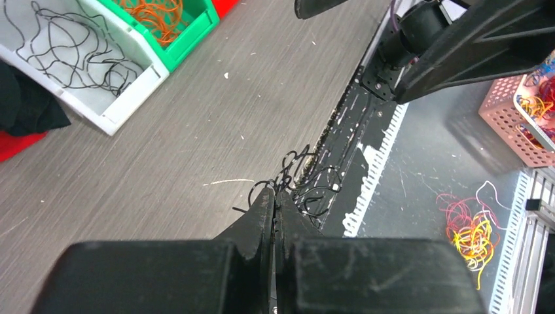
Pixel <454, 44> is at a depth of 11.5 cm.
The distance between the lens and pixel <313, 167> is 49.0 cm.
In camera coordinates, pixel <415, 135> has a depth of 57.3 cm.
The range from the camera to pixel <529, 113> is 63.2 cm.
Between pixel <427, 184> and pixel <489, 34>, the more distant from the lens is pixel <427, 184>.
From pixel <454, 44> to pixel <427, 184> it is 50.8 cm.
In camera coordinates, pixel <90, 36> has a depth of 40.3 cm.
